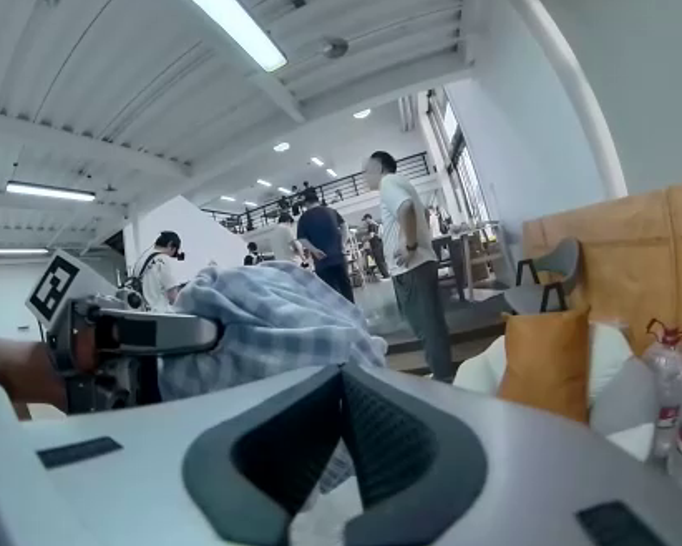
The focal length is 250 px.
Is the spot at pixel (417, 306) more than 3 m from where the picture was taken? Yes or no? no
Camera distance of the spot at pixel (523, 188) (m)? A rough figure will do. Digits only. 1.9
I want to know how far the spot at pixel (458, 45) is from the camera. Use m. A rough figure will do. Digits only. 1.8
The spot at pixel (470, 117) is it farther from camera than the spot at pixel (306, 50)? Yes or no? yes
